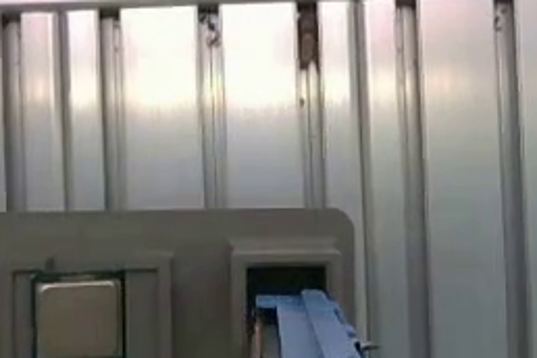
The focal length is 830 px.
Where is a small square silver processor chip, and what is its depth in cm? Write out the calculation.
Pixel: (80, 321)
Edges: (34, 321), (121, 321)
Size in the image = 121 - 34 = 87 px
Real size ≈ 3.3 cm
Depth = focal length × real size / size in the image = 830 × 3.3 / 87 = 31.5 cm
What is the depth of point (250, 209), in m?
0.327
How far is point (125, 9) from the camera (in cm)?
33.6
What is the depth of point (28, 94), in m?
0.334
